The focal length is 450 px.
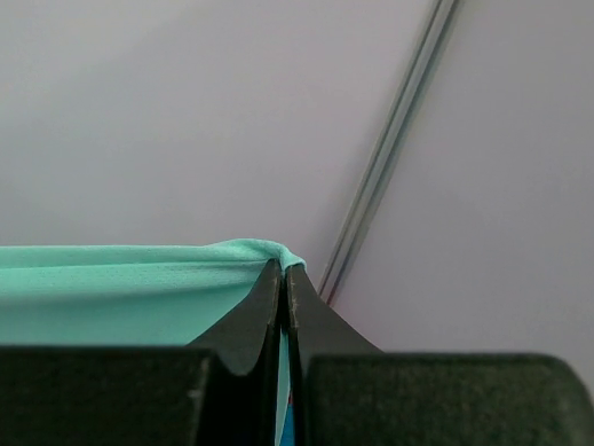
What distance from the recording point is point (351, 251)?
0.78m

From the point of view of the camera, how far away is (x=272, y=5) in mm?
543

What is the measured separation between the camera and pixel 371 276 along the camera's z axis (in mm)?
740

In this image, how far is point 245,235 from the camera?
72.7cm

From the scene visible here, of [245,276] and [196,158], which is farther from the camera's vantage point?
[196,158]

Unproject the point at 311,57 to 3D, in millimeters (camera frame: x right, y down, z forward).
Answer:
(20, -221, 594)

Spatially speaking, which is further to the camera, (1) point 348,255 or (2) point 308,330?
(1) point 348,255

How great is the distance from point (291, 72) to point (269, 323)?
0.55 m

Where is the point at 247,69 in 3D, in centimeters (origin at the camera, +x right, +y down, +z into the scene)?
(-6.4, -20.0, 57.8)

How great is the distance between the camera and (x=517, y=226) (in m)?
0.49

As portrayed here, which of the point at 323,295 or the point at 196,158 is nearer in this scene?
the point at 196,158

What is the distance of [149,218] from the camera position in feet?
2.16

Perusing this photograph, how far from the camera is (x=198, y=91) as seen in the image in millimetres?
576

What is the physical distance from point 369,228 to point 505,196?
0.908 feet

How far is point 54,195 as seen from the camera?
0.60 metres

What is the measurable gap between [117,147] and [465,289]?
1.576ft

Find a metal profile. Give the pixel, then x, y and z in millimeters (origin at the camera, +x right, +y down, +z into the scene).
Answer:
(403,131), at (159, -137, 669)

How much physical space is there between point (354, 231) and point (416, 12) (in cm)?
34.6
